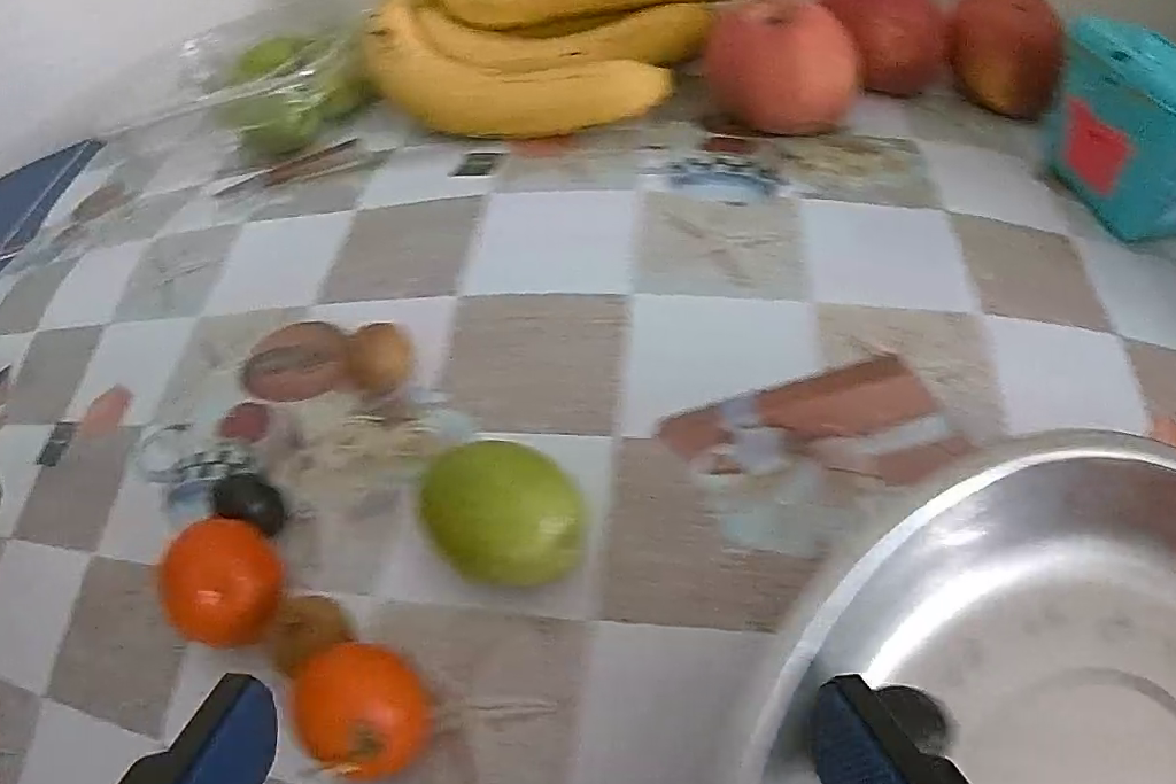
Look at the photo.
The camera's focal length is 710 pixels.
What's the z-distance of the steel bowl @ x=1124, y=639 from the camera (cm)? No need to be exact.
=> 15 cm.
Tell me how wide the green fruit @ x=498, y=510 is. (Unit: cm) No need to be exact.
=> 4 cm.
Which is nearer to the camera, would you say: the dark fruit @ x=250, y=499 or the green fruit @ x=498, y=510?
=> The green fruit.
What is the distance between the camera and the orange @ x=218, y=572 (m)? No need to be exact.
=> 0.19 m.
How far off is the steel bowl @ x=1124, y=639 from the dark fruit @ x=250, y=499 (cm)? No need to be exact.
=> 28 cm.
